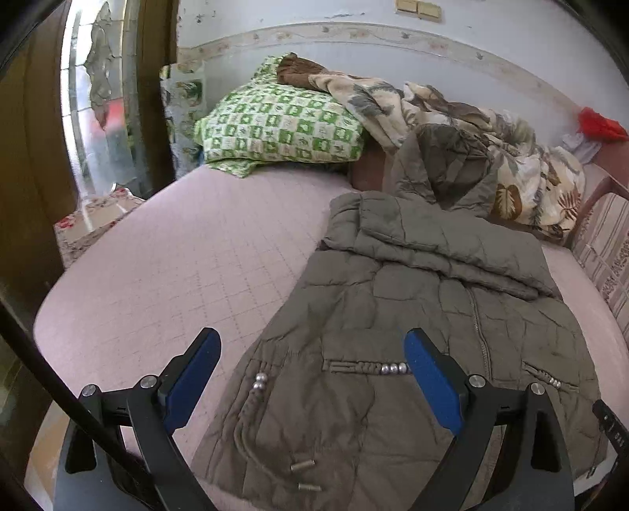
Operator: Say the depth of the green checked pillow located at x=279, y=130.
Robot: Around 568 millimetres
Operator: If you stretched a string from the leaf-print blanket located at x=452, y=118 straight to the grey-brown quilted coat located at x=397, y=326, how long would it be?
Robot: Around 683 millimetres
Operator: The leaf-print blanket located at x=452, y=118 or the grey-brown quilted coat located at x=397, y=326: which one is nearer the camera?
Robot: The grey-brown quilted coat
Operator: Of the pink bed located at x=189, y=252 and point x=345, y=429, which is a longer way from the camera?
Robot: The pink bed located at x=189, y=252
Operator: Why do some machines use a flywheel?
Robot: A flywheel stores rotational energy, which helps keep the machine's speed steady.
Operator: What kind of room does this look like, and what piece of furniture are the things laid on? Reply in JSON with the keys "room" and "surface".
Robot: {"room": "bedroom", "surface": "bed"}
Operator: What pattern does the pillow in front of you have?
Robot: green and white checks
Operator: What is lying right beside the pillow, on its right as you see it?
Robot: a bunched-up leaf-print blanket
